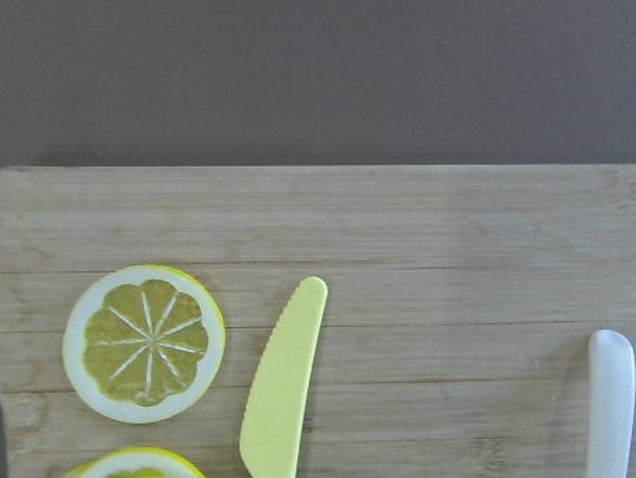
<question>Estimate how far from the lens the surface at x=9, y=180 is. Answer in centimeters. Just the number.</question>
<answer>25.4</answer>
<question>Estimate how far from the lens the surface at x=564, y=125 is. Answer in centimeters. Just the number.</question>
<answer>27.3</answer>
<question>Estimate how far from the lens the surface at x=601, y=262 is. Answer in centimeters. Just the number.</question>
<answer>25.8</answer>
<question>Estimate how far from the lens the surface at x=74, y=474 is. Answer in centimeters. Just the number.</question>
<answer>24.0</answer>
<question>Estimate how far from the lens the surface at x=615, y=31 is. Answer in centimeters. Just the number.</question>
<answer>27.6</answer>
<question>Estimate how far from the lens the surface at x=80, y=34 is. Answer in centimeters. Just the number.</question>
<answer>27.3</answer>
